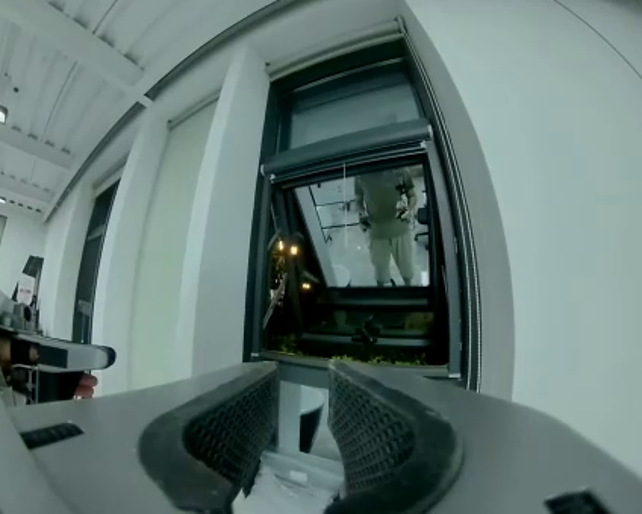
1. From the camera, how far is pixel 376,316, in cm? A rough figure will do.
124 centimetres
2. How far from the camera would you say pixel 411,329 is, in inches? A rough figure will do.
43 inches
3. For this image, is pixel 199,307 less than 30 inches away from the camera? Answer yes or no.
Yes
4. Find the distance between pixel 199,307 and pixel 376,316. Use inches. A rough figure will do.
36 inches
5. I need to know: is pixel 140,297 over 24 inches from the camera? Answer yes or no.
Yes
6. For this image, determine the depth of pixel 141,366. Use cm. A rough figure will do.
100 centimetres
